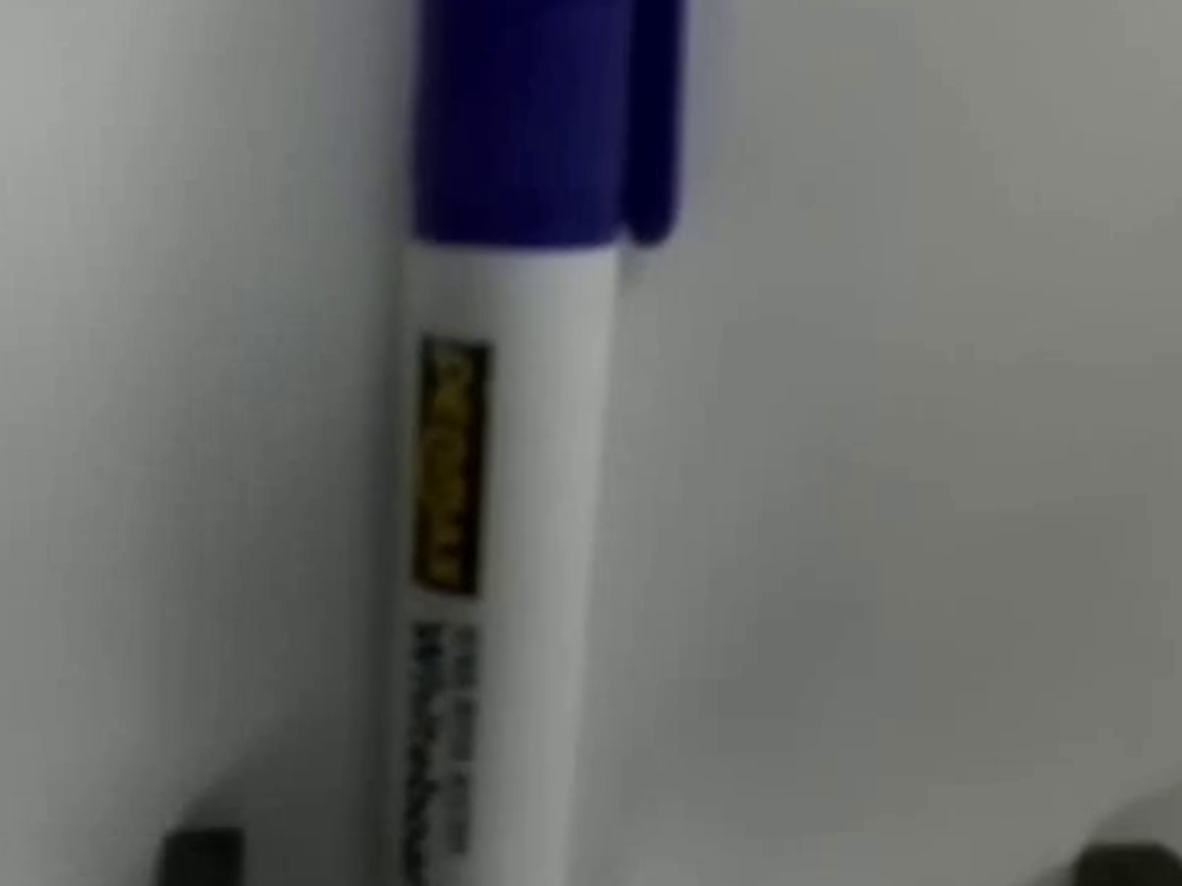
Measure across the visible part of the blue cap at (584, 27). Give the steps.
Actual span ≈ 1.9 cm
Opposite edges: (424, 20), (682, 32)
Apparent span = sqrt((682 - 424)^2 + (32 - 20)^2) = 258 px
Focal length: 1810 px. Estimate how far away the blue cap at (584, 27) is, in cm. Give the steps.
Distance = focal length * actual span / apparent span = 1810 * 1.9 / 258 = 13.3 cm
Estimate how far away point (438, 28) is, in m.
0.13
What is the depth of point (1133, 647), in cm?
15.4
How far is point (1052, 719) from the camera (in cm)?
15.6
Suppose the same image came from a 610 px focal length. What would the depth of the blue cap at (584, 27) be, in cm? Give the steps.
Distance = focal length * actual span / apparent span = 610 * 1.9 / 258 = 4.5 cm
